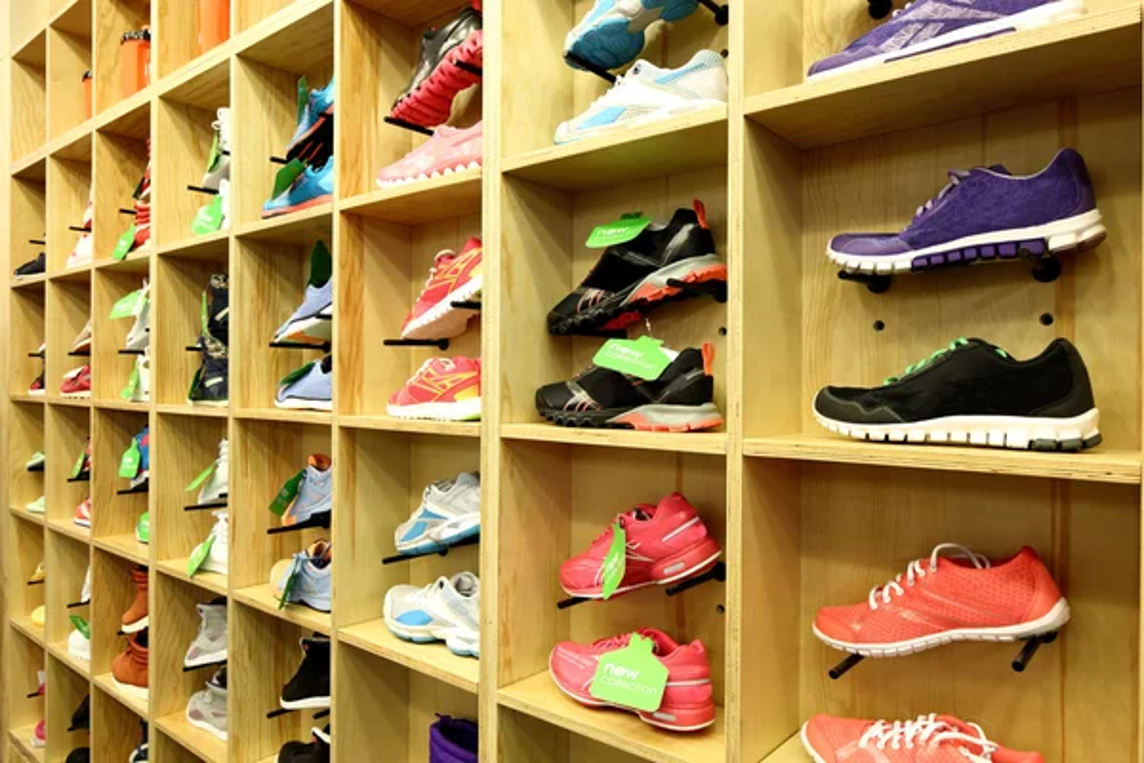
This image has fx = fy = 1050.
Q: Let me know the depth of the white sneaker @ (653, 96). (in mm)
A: 1245
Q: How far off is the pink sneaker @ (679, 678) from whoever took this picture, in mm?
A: 1196
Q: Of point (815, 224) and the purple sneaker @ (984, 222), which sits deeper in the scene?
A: point (815, 224)
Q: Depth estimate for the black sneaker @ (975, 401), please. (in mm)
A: 977
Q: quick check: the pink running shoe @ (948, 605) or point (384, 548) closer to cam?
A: pink running shoe @ (948, 605)
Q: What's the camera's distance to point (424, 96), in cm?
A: 152.6
